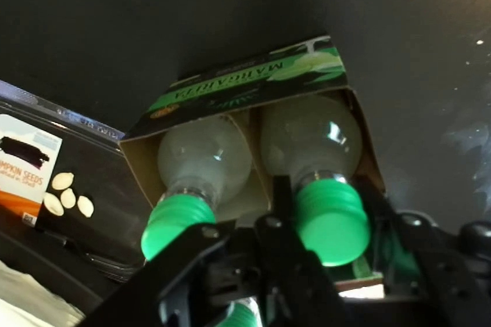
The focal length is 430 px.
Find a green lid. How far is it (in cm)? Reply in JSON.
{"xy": [332, 216], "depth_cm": 13.8}
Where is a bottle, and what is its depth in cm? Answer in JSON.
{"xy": [311, 133], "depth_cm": 18.2}
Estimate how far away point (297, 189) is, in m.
0.160
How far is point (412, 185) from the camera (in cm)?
31.5
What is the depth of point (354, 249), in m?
0.143
